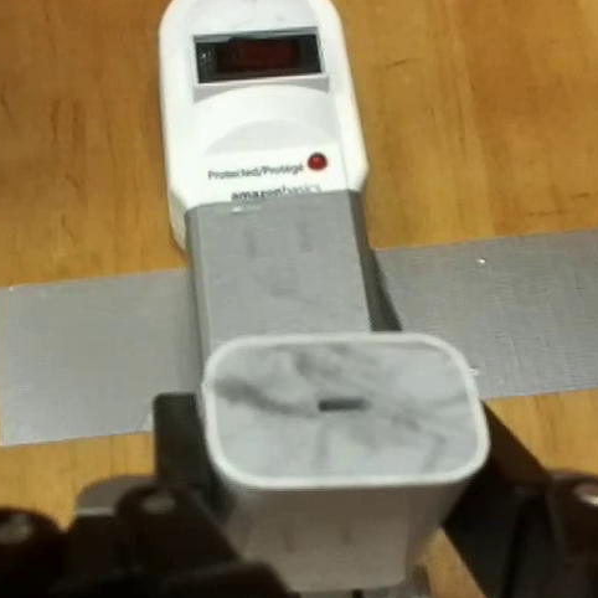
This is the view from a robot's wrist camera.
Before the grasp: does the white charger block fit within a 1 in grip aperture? no
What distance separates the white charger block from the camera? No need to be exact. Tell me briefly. It's 6 in away.
